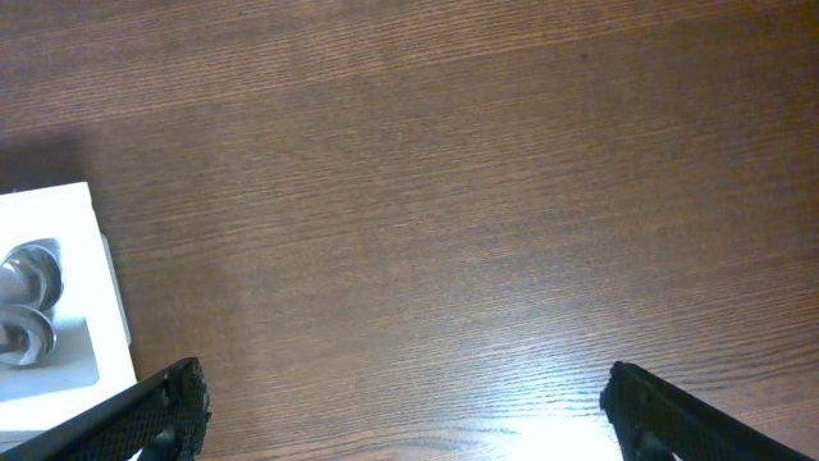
**Question:** How far forward along the approach axis does the metal utensil at [27, 331] sit relative to the gripper's fingertips?
a. 0.079 metres
b. 0.030 metres
c. 0.049 metres
d. 0.127 metres
**Answer:** d

**Question:** Would you need to slide right to line up with the metal utensil at [27, 331]?
a. Yes
b. No
**Answer:** b

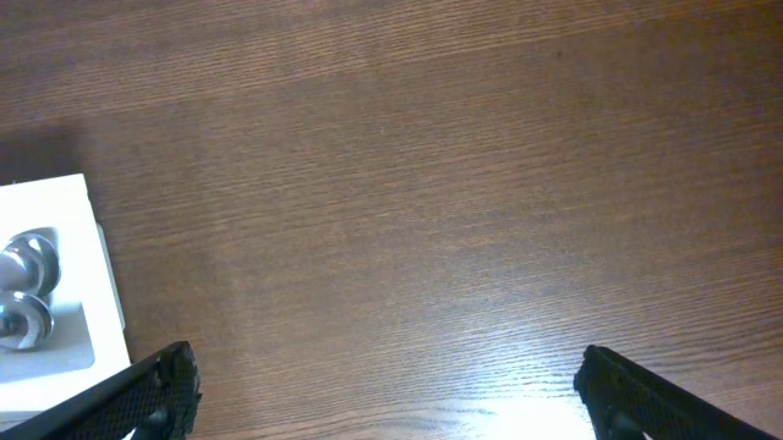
**Question:** How far forward along the approach axis does the metal utensil at [26, 313] sit relative to the gripper's fingertips?
a. 0.569 metres
b. 0.127 metres
c. 1.205 metres
d. 0.269 metres
**Answer:** b

**Question:** Would you need to slide right to line up with the metal utensil at [26, 313]?
a. No
b. Yes
**Answer:** a

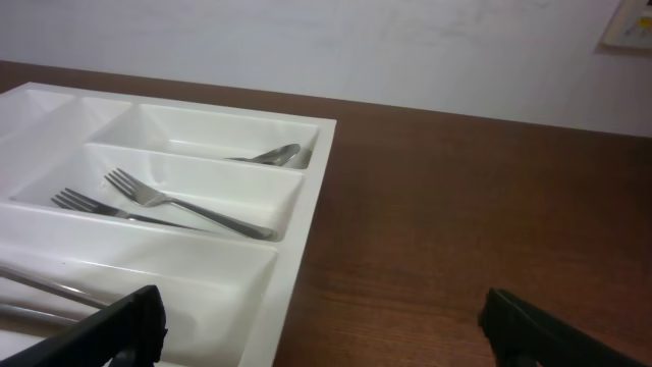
**Question:** How far forward along the approach axis does the fork at [141, 194] sit relative to the gripper's fingertips?
a. 0.259 metres
b. 0.165 metres
c. 0.067 metres
d. 0.105 metres
**Answer:** a

**Question:** Would you need to slide right to line up with the fork at [141, 194]?
a. No
b. Yes
**Answer:** a

